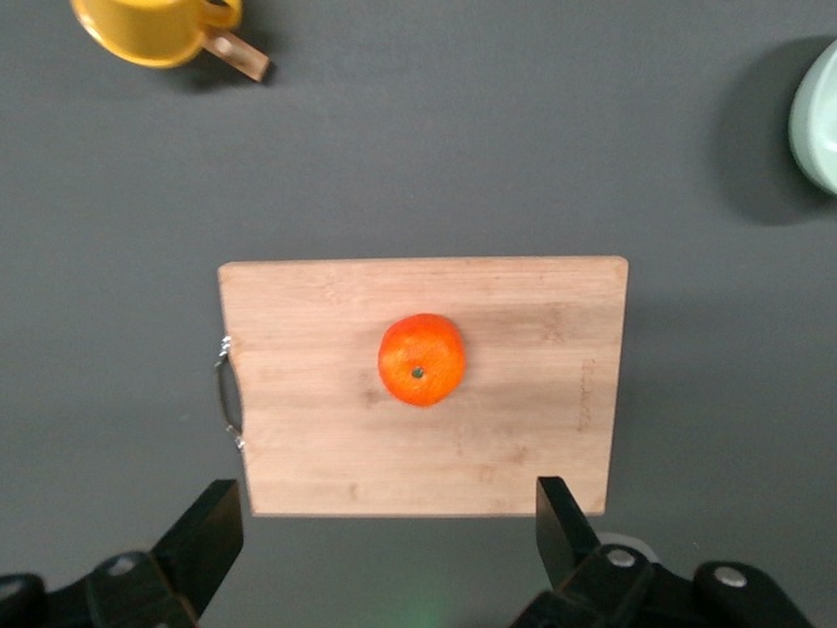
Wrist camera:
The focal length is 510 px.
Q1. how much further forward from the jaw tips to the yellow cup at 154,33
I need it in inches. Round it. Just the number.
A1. 6

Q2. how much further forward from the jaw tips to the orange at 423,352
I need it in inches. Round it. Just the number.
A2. 8

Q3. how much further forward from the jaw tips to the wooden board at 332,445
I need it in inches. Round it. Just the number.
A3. 11

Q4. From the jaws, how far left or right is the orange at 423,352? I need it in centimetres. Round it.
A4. right by 1

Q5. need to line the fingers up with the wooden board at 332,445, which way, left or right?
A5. left

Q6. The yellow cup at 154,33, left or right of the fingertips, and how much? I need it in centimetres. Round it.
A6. left by 15

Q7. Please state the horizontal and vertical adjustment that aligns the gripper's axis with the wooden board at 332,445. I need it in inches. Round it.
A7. left by 3 / down by 3

